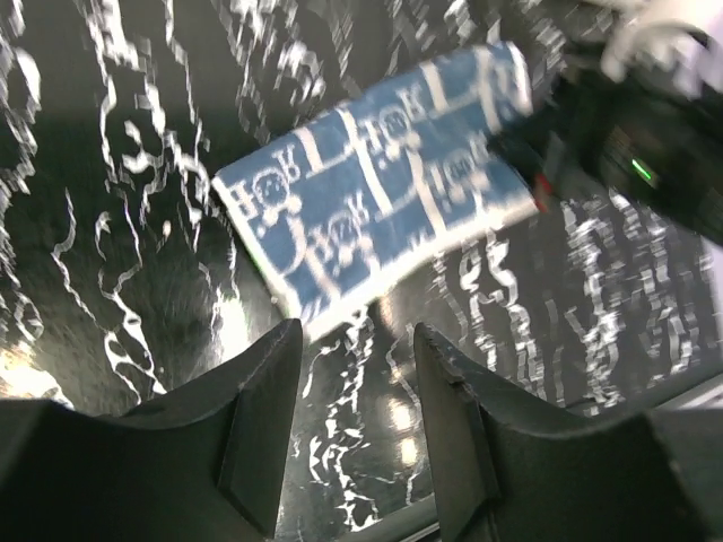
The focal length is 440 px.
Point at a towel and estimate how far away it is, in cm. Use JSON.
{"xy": [388, 181], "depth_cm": 35.7}
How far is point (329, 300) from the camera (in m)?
0.341
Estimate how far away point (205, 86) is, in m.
0.321
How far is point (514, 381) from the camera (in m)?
0.438
